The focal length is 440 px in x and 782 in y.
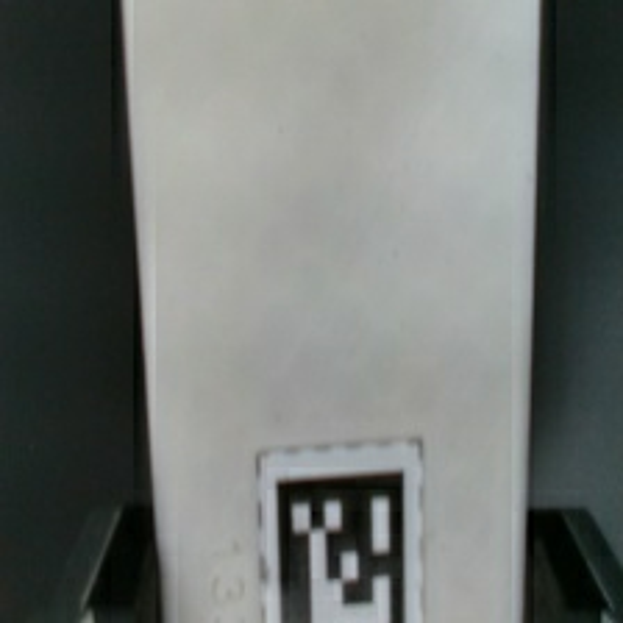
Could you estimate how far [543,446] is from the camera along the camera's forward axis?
11.1cm

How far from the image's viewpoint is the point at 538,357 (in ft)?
0.358

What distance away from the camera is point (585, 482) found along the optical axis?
111 millimetres

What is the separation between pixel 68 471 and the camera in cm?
11.2

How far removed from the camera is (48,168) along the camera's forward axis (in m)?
0.106

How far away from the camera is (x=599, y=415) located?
110 mm

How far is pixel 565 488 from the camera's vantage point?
0.364 ft

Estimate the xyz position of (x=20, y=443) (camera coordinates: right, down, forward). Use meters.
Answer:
(-0.074, 0.019, 0.111)

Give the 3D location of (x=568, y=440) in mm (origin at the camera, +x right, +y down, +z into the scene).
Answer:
(63, 19, 111)

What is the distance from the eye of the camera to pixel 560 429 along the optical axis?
0.110m

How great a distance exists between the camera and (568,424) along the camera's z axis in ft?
0.362
